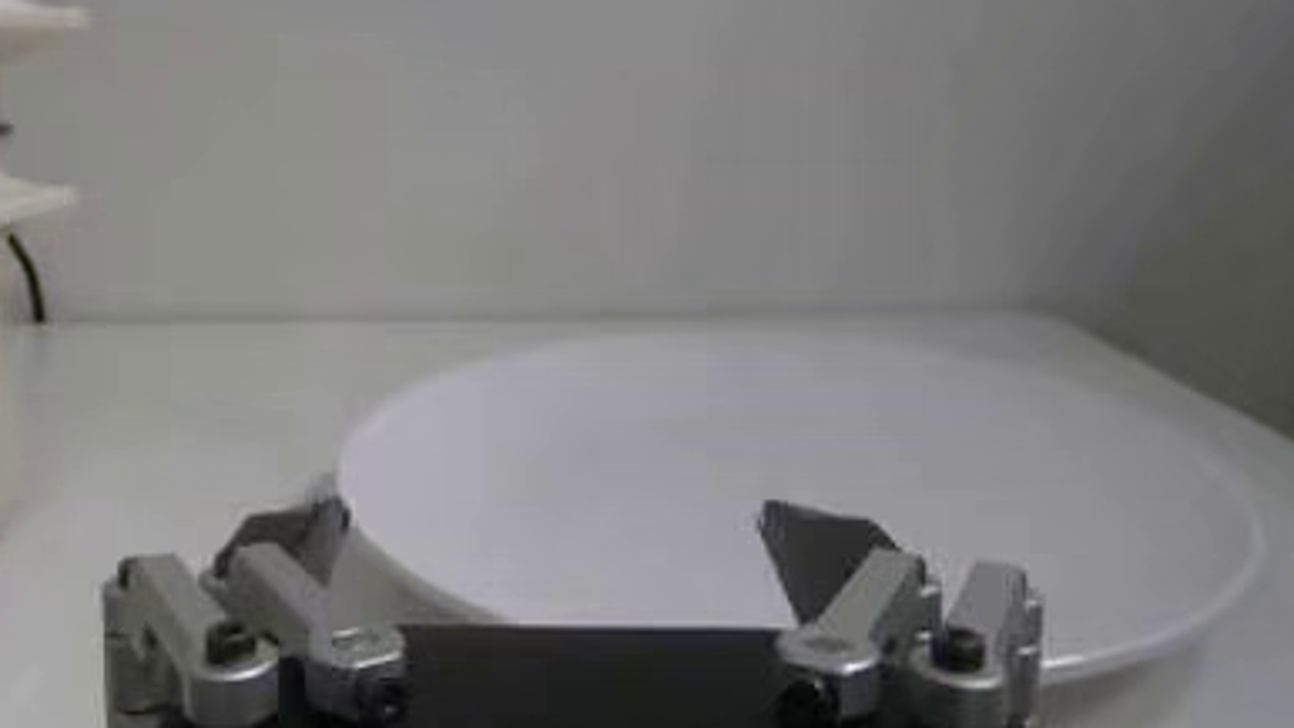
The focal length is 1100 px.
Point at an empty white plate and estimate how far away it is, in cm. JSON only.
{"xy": [829, 464], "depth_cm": 46.0}
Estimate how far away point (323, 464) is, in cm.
48.4
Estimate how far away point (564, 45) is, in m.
0.688
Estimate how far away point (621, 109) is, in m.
0.697
